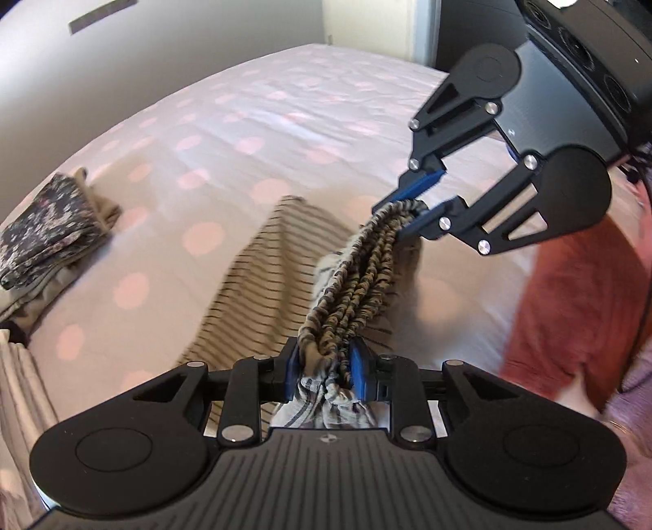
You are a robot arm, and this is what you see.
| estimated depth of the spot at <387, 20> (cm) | 160.9 |
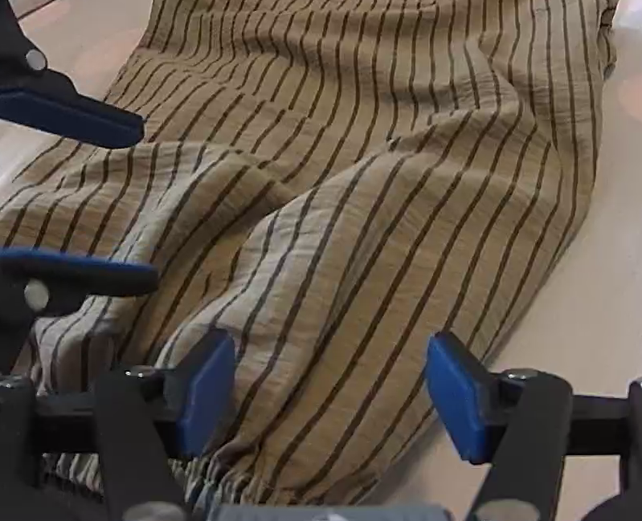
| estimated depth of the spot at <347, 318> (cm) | 19.4 |
